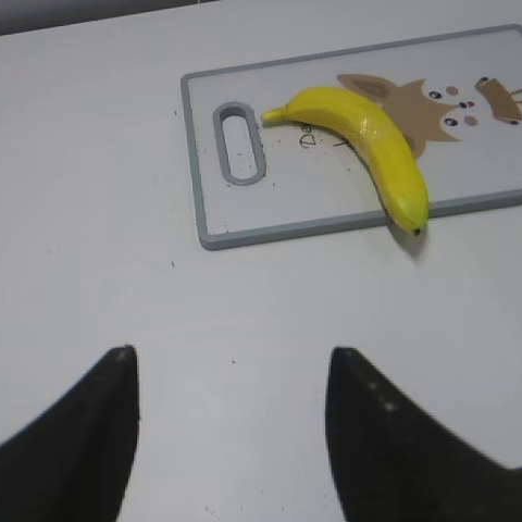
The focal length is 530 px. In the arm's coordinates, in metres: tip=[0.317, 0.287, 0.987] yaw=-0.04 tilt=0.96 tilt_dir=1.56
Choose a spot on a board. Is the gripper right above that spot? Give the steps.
Board: pixel (307, 228)
Where the gripper would land: below the picture
Offset right in the picture ≈ 0.056 m
Offset up in the picture ≈ 0.215 m
Picture right, in the arm's axes = (cos(yaw), sin(yaw)) = (cos(-0.04), sin(-0.04)) = (0.999, -0.040)
Picture up, in the arm's axes = (-sin(yaw), cos(yaw)) = (0.040, 0.999)
Move = offset right × picture right + offset up × picture up = 0.056 × (0.999, -0.040) + 0.215 × (0.040, 0.999) = (0.065, 0.213) m
Target = tip + move = (0.317, 0.287) + (0.065, 0.213) = (0.382, 0.500) m
Length of the move = √(0.065² + 0.213²) = 0.223 m
Lined up (within 0.02 m)? 0.223 ≥ 0.02, so no
